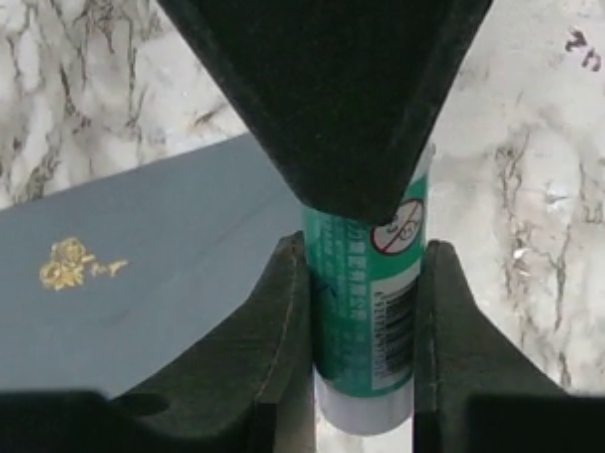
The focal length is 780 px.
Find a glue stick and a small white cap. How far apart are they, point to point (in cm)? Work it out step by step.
Glue stick: pixel (367, 269), depth ~ 11.7 cm
Small white cap: pixel (375, 418), depth ~ 12.6 cm
Difference in the image plane ~ 2.5 cm
Depth difference = 12.6 - 11.7 = 0.9 cm
Straight-line distance = sqrt(difference in the image plane**2 + depth difference**2) = sqrt(2.5**2 + 0.9**2) = 2.7 cm
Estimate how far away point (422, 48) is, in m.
0.086
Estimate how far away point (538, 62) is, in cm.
34.0
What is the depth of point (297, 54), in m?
0.087
